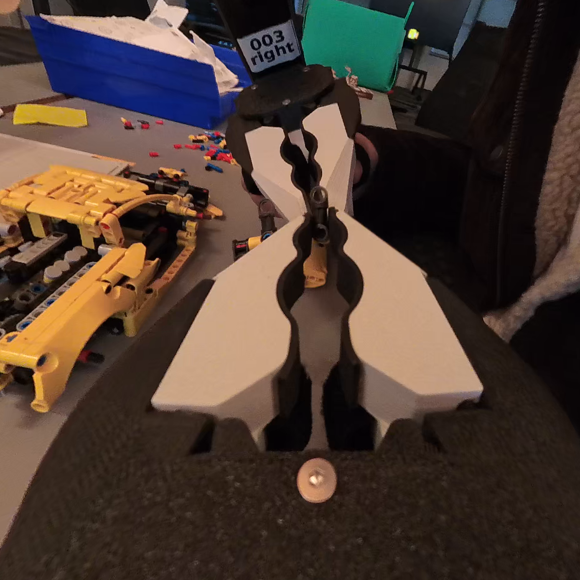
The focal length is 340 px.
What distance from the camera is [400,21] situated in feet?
3.603

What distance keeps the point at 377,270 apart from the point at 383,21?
57.77 inches

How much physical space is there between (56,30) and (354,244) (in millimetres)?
637

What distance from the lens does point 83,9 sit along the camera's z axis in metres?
1.030

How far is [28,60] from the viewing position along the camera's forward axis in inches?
104.55

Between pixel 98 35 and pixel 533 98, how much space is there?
583mm

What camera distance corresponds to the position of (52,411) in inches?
7.82

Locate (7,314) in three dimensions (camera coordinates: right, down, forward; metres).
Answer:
(-0.154, 0.010, 0.210)

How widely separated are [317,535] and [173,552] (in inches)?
0.72

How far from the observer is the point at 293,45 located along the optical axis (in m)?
0.216

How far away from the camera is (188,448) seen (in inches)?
2.50

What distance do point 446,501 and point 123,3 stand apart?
171.7 centimetres

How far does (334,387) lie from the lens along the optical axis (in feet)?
0.732

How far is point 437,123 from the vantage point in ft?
3.957

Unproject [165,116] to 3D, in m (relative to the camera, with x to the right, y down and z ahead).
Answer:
(-0.200, -0.293, 0.548)

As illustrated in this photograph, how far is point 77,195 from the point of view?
0.748 feet

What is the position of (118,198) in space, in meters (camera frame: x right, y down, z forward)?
(-0.111, -0.064, 0.232)
